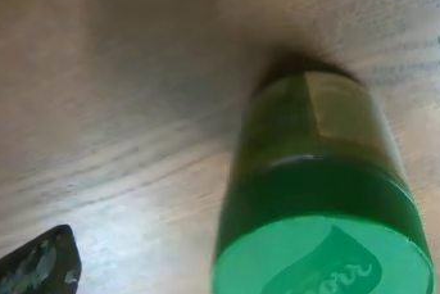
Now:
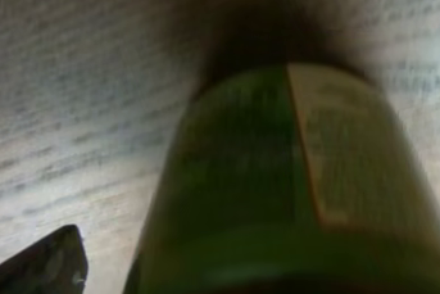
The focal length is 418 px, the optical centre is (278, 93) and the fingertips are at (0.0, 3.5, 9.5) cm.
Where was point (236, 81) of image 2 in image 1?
[277, 83]
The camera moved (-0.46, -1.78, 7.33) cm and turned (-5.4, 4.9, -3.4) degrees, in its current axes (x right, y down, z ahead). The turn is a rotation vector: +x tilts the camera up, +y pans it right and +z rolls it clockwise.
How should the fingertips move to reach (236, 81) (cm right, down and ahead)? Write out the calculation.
Match in image 1: (277, 83)
Lens distortion: small
Corrected for the turn = (277, 83) rotated by (5.4, -4.9, 3.4) degrees = (243, 42)
Parallax in y = 42 - 81 = -39 px
Pixels from centre = 42 - 93 = -51 px
Depth = (focal length * move down - pixels from centre * move ahead) / parallax = (418 * (-1.78) - (-51) * 7.33) / (-39) = (-744.04 - (-373.83)) / (-39) = -370.21 / (-39) = 9.5 cm
Right of the camera = (x - centre x) * depth / focal length = (236 - 278) * 9.5 / 418 = -1.0 cm
Down from the camera = (y - centre y) * depth / focal length = (81 - 93) * 9.5 / 418 = -0.3 cm
From the fingertips = (right, down, depth) - fingertips = (-1.0, -0.3, 9.5) - (0.0, 3.5, 9.5) = (-1.0, -3.8, 0.0) cm
Would closing now pinch that exact spot? no
